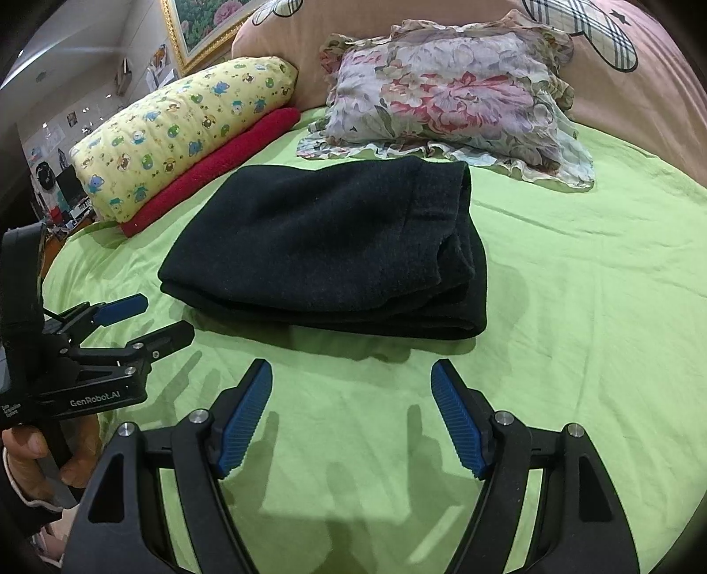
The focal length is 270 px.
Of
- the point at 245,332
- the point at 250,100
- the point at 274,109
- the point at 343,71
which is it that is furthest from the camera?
the point at 274,109

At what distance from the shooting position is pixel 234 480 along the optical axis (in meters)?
0.13

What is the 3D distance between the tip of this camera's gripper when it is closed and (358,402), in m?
0.04

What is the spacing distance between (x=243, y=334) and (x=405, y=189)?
15.8 cm

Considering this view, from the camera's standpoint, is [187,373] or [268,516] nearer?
[268,516]

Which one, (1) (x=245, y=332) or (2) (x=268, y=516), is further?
(1) (x=245, y=332)

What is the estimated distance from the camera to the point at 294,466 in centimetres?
13.1

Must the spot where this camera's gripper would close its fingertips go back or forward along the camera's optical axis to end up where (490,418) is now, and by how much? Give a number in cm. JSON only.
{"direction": "back", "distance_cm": 5.6}

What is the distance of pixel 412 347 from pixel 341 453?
79mm

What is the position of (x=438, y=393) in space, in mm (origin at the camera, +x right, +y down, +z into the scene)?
(38, 44, 108)

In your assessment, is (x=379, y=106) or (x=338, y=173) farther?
(x=379, y=106)

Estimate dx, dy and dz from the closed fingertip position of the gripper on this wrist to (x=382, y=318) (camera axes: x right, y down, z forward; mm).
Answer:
(17, -21, 27)

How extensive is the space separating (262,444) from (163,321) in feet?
0.56

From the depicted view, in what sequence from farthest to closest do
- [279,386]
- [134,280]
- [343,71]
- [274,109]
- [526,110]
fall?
1. [274,109]
2. [343,71]
3. [134,280]
4. [526,110]
5. [279,386]

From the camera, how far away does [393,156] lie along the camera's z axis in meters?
0.34

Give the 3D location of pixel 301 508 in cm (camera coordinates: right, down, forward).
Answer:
(-2.7, 11.9, 11.2)

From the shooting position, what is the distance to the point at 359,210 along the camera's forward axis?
0.536 ft

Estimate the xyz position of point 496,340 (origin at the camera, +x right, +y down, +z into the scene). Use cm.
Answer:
(9.4, 3.2, 15.6)

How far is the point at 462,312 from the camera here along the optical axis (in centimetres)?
14.4

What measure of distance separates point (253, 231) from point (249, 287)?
55mm

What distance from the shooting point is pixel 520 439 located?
0.199ft

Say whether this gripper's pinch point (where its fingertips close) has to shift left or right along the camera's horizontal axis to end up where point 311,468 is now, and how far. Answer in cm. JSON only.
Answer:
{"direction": "left", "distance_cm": 2.4}

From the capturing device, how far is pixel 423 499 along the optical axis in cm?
10.7

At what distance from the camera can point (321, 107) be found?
0.51 m

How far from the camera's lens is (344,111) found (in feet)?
1.24

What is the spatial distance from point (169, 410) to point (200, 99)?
0.54 meters

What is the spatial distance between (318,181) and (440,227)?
9.9 cm
